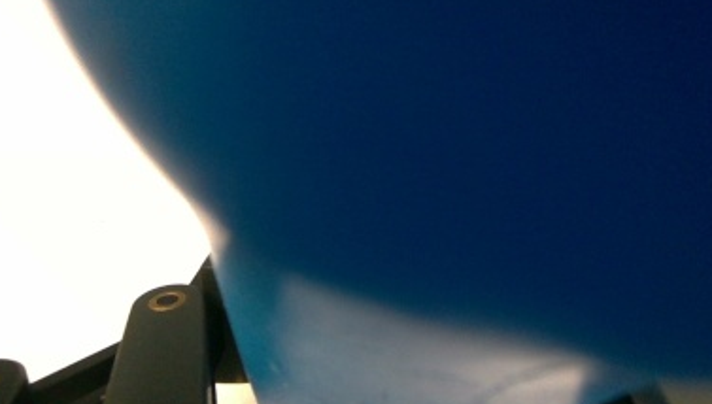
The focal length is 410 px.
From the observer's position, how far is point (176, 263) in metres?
0.176

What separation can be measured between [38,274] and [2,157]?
8.2 cm

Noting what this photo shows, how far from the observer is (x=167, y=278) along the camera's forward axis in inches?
6.74

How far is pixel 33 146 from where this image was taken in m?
0.211

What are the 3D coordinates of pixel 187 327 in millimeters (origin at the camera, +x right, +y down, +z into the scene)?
(-29, 22, 69)

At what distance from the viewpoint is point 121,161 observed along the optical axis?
209 mm

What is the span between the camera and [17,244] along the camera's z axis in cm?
17.6

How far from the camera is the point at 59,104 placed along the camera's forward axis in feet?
0.760

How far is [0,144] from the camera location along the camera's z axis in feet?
0.691

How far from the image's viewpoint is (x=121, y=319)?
6.29 inches

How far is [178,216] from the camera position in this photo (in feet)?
0.625

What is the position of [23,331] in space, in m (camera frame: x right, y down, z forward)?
(-0.129, 0.050, 0.154)

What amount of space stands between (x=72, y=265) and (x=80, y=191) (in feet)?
0.139

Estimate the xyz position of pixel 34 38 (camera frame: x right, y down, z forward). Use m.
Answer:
(-0.218, -0.111, 0.269)
